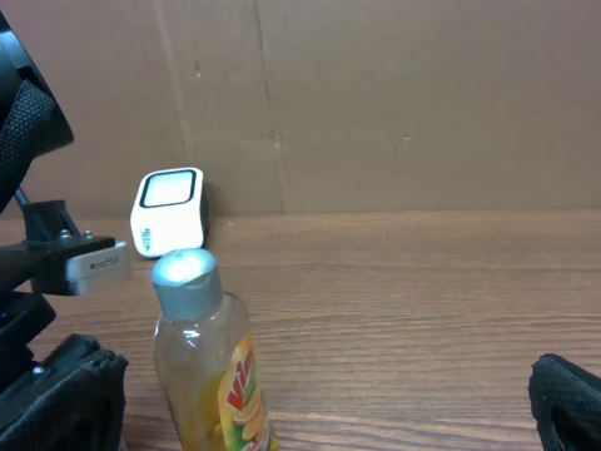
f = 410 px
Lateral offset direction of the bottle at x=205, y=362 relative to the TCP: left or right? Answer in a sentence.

To line up with the bottle at x=205, y=362, the gripper must shift left.

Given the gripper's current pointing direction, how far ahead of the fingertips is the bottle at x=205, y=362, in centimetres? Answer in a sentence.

The along-axis distance from the fingertips to the bottle at x=205, y=362 works out to 8.3 cm.

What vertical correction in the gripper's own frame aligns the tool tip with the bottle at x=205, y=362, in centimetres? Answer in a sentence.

In the end effector's frame, the vertical correction needed to align with the bottle at x=205, y=362 is 7.6 cm down.

